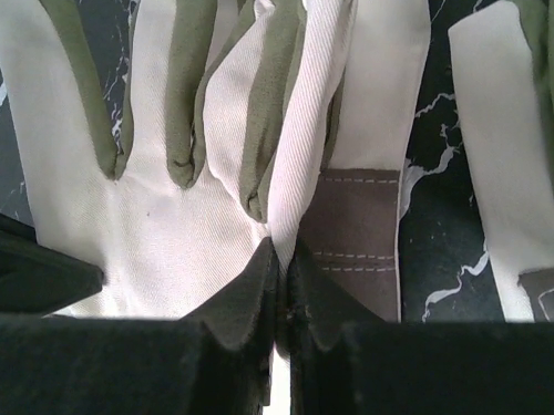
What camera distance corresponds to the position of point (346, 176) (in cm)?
16.8

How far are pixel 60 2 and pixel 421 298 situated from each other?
0.593ft

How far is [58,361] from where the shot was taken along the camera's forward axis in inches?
1.27

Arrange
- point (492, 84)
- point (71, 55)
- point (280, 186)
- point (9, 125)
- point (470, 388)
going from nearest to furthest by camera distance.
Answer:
point (470, 388) < point (280, 186) < point (492, 84) < point (71, 55) < point (9, 125)

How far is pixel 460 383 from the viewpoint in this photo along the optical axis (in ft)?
0.100

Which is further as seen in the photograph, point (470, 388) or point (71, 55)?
point (71, 55)

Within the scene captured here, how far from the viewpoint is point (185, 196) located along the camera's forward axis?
0.522ft

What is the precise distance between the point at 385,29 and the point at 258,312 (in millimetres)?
116

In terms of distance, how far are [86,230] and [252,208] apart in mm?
73

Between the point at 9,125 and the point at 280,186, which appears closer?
the point at 280,186

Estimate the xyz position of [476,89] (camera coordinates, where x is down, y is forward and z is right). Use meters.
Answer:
(-0.041, 0.146, 0.069)

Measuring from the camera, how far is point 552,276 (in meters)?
0.140

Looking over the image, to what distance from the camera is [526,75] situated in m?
0.138

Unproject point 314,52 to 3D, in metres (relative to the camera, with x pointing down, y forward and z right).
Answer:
(-0.040, 0.111, 0.010)

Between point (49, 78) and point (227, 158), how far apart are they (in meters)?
0.079

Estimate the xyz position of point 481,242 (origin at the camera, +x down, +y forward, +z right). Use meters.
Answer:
(0.013, 0.159, 0.076)

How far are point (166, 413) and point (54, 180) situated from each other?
0.536 feet

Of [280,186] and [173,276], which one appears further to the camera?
[173,276]

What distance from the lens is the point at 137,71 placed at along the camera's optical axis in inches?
6.38

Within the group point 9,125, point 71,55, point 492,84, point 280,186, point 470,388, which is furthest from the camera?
point 9,125

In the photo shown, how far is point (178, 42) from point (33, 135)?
68 millimetres

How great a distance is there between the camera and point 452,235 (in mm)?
164

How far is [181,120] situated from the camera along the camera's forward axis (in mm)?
157
